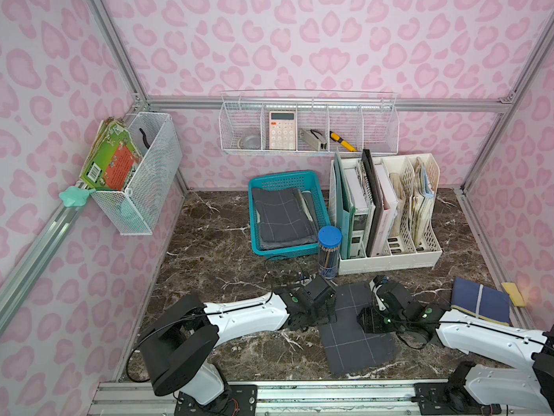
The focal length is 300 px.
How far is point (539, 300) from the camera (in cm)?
89.7
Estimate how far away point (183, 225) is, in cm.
112.2
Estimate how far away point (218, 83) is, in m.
0.943
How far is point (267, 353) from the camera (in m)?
0.826
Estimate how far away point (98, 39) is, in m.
0.782
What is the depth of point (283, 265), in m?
1.009
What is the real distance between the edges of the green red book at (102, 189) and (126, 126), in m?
0.170
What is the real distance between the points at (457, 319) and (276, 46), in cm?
84.4
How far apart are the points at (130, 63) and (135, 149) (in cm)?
26.8
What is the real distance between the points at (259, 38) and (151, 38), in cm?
30.4
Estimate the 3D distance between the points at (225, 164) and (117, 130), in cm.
47.1
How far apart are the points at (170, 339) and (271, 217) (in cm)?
62.9
